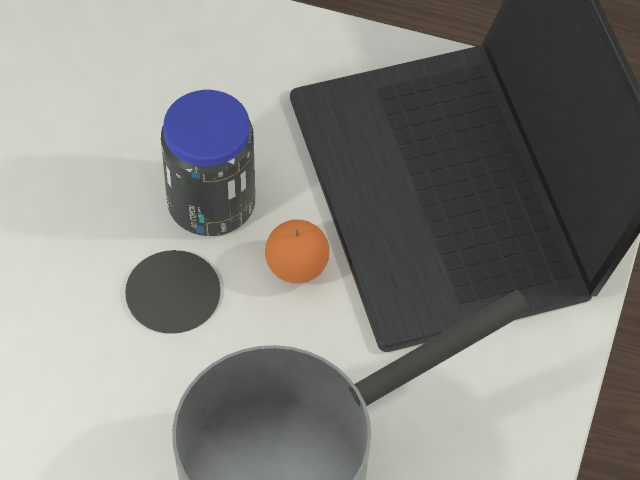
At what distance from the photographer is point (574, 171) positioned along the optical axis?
6.053ft

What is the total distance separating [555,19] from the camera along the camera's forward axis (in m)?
1.85

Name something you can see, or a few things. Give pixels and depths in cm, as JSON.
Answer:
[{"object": "laptop", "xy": [482, 170], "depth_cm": 191.1}, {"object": "coaster", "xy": [172, 291], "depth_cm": 184.3}]

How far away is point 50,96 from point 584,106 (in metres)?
0.54

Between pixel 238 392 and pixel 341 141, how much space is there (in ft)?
1.00

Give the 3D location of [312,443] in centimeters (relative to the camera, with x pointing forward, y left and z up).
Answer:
(175.9, 0.7, -18.4)

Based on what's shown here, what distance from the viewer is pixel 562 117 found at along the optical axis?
1858 millimetres

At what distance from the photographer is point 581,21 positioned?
1812 mm

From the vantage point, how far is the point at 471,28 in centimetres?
299.1

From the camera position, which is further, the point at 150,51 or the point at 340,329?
the point at 150,51

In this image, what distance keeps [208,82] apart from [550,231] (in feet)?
1.26

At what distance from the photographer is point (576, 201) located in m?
1.85

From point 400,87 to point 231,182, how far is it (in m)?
0.25

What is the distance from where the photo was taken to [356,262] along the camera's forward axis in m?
1.85

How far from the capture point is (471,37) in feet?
9.78

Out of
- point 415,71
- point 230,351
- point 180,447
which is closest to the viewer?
point 180,447

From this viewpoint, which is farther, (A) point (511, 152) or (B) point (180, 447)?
(A) point (511, 152)

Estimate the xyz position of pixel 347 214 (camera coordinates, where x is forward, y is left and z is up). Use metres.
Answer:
(1.883, -0.027, 0.025)
